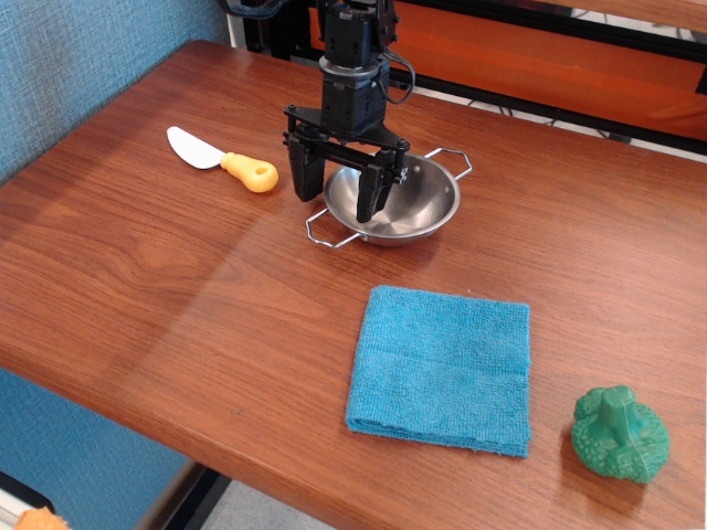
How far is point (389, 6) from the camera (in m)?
0.428
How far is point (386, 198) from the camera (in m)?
0.500
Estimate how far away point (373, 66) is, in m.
0.447
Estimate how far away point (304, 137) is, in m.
0.492
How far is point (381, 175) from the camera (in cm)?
46.7
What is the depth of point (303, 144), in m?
0.488
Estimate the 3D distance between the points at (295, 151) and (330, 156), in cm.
2.7
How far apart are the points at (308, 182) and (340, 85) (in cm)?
9.0
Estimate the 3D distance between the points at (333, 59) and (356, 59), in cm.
1.6
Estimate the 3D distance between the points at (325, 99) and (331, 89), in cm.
1.0
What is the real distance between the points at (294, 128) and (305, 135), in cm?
1.5
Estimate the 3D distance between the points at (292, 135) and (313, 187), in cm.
4.8
